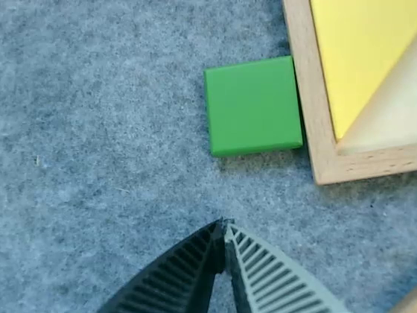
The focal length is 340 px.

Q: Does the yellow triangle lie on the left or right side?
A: Right.
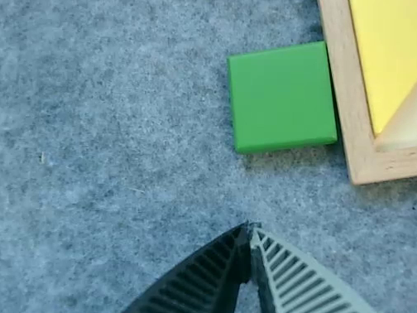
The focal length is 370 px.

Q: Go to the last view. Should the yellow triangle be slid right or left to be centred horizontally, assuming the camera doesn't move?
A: Left.
